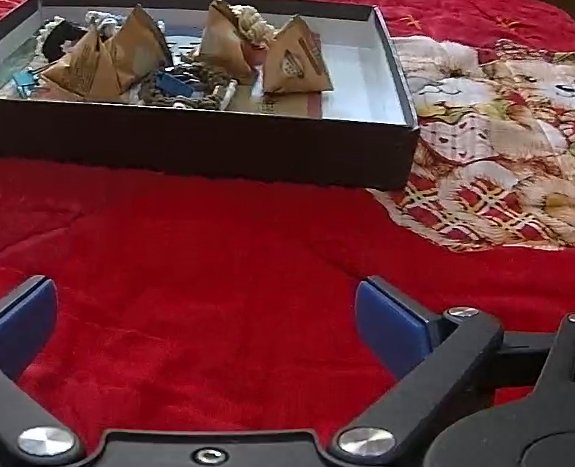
<question>From the camera's viewpoint, is pixel x=390, y=111 closer in than pixel x=327, y=259? Write 1 for yes and 0 for no.</question>
<answer>0</answer>
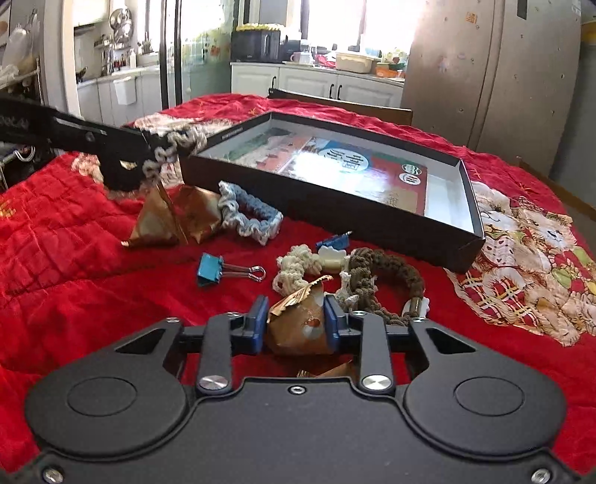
<question>From the camera's viewpoint, is pixel x=497, y=104 closer in than pixel x=243, y=270? Write 1 for yes and 0 for no.</question>
<answer>0</answer>
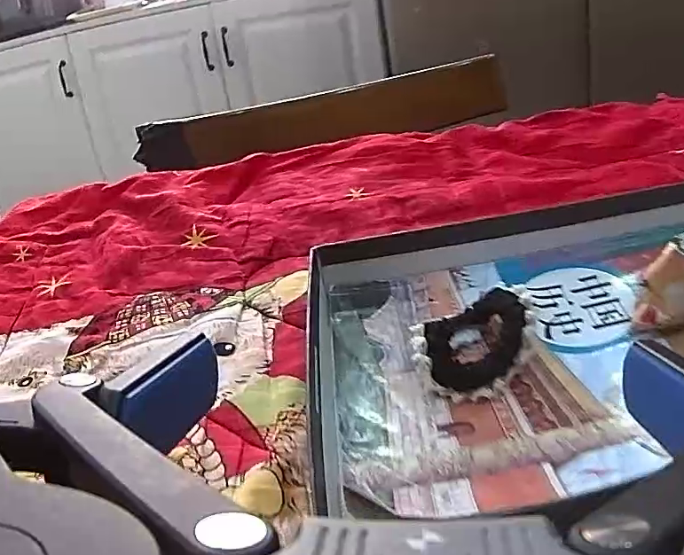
<question>From the camera's viewpoint, is pixel x=141, y=343 closer in than pixel x=587, y=14? Write 1 for yes and 0 for no.</question>
<answer>1</answer>
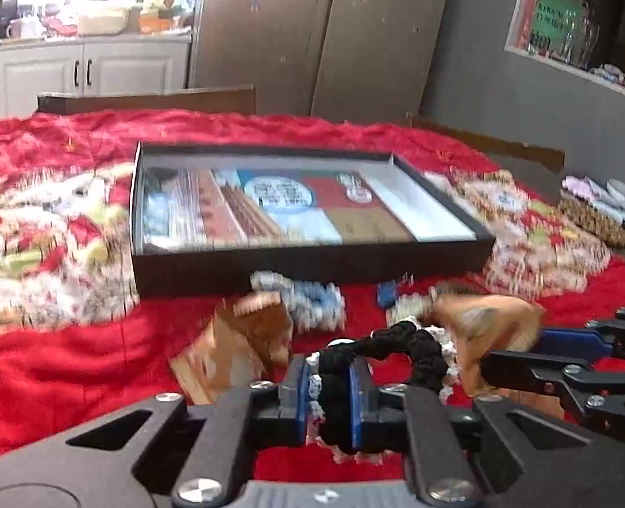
<question>From the camera's viewpoint, is pixel x=236, y=15 closer in than pixel x=335, y=431? Write 1 for yes and 0 for no.</question>
<answer>0</answer>
